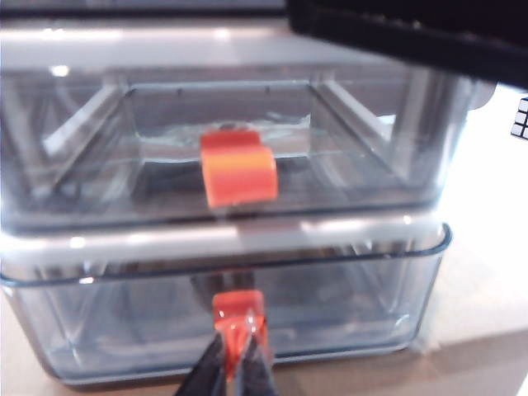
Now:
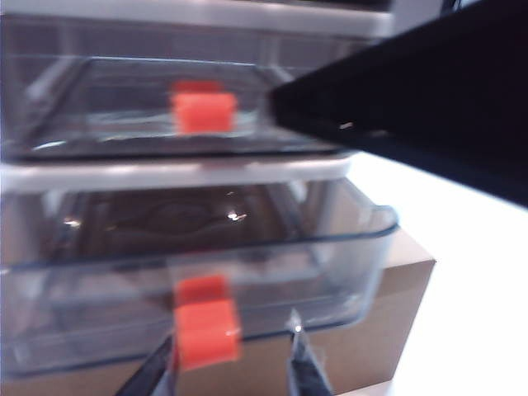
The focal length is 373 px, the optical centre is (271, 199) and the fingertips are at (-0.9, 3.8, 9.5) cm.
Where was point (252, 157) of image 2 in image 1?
[302, 217]
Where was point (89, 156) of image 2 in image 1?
[105, 224]
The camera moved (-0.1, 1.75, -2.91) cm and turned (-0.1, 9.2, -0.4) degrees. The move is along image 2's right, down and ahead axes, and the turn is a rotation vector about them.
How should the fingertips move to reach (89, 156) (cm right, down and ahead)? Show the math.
Match in image 1: (105, 224)
Lens distortion: small
Corrected for the turn = (105, 224) rotated by (0.1, -9.2, 0.4) degrees = (27, 224)
Shift in y = 224 - 156 = 68 px
Pixels from centre = 224 - 199 = 25 px
Depth = (focal length × move down - pixels from centre × move ahead) / shift = (373 × 1.75 - 25 × (-2.91)) / 68 = (652.75 - (-72.75)) / 68 = 725.5 / 68 = 10.7 cm
Right of the camera = (x - centre x) × depth / focal length = (89 - 271) × 10.7 / 373 = -5.2 cm
Down from the camera = (y - centre y) × depth / focal length = (156 - 199) × 10.7 / 373 = -1.2 cm
From the fingertips = (right, down, depth) - fingertips = (-5.2, -1.2, 10.7) - (-0.9, 3.8, 9.5) = (-4.3, -5.0, 1.2) cm
If I closed now, would that point be between the fingertips? no
